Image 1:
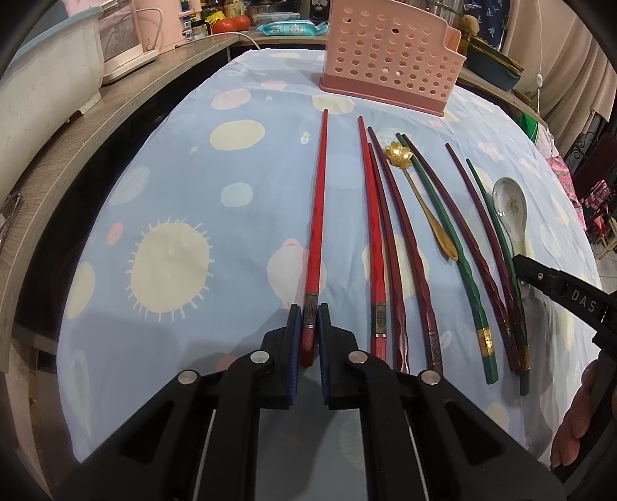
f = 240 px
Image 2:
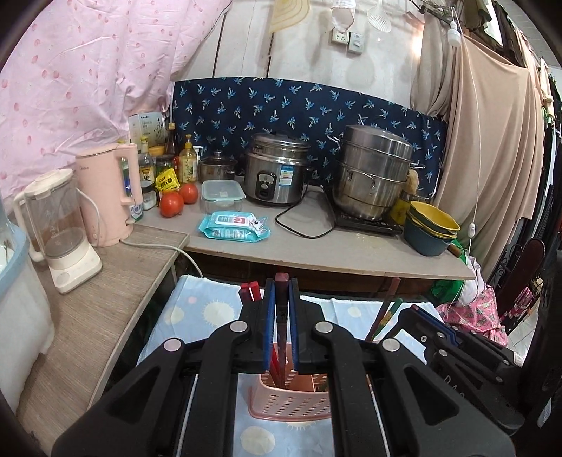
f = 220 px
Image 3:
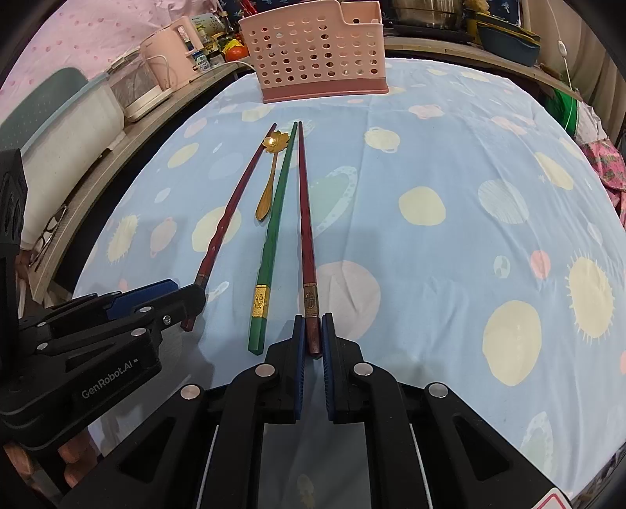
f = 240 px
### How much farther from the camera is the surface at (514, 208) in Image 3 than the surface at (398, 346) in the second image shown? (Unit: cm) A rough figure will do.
7 centimetres

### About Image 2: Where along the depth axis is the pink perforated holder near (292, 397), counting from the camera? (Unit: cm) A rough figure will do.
18 centimetres

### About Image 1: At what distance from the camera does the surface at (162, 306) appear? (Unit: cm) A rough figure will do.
12 centimetres

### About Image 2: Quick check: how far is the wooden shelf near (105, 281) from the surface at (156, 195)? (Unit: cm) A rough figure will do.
41 centimetres

